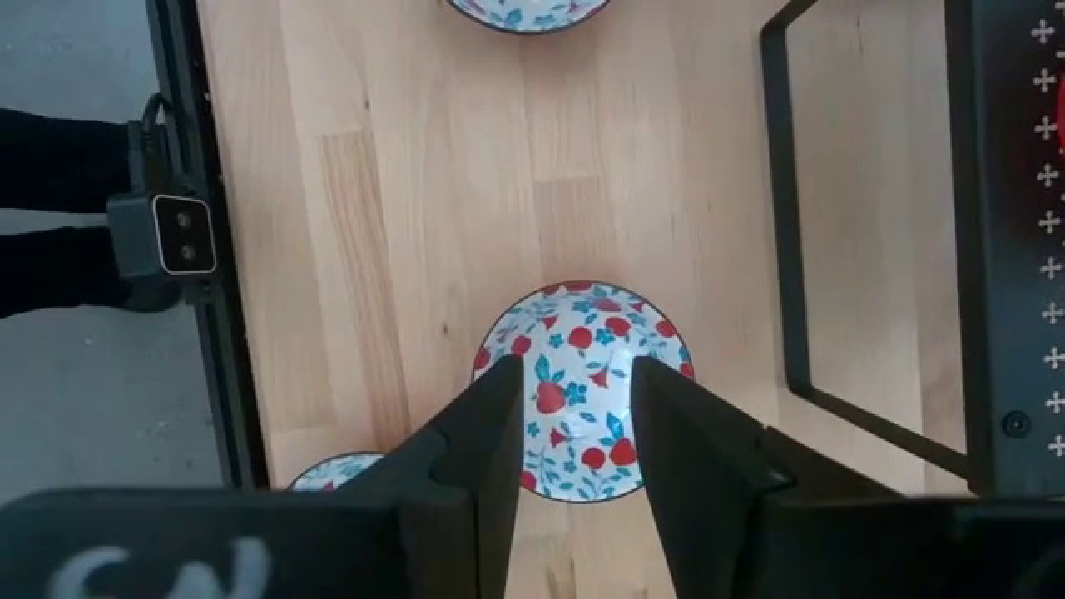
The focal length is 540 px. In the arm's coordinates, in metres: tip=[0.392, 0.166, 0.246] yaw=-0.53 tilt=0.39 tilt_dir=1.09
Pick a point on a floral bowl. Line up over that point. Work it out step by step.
Floral bowl: at (583, 325)
Spot straight below the gripper: (554, 340)
Offset right in the picture: about 0.018 m
Offset up in the picture: about 0.009 m
Picture right, in the arm's axes = (cos(yaw), sin(yaw)) = (cos(-0.53), sin(-0.53)) = (0.863, -0.506)
Picture up, in the arm's axes = (-sin(yaw), cos(yaw)) = (0.506, 0.863)
Move = offset right * picture right + offset up * picture up = 0.018 * (0.863, -0.506) + 0.009 * (0.506, 0.863) = (0.020, -0.001) m
Goal = tip + move = (0.392, 0.166) + (0.020, -0.001) = (0.412, 0.165) m
Length of the move = sqrt(0.020^2 + (-0.001)^2) = 0.02002 m
Lined up before the move (within 0.02 m)? 0.02002 >= 0.02, so no
